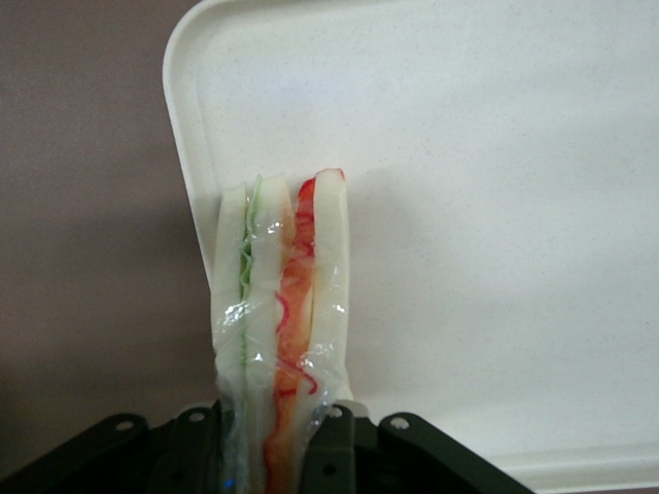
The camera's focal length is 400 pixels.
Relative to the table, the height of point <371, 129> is 0.0 cm.
